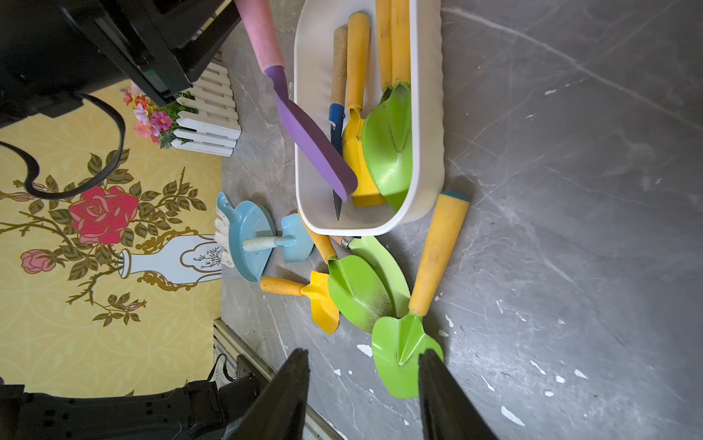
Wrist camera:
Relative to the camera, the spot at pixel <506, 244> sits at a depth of 196 millimeters.
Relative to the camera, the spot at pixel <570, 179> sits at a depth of 168 millimeters.
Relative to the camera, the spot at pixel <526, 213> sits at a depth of 186 millimeters.
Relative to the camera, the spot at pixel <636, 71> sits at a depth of 147 millimeters.
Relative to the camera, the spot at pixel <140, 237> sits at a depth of 593 millimeters.
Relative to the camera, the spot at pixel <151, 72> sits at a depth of 148 millimeters.
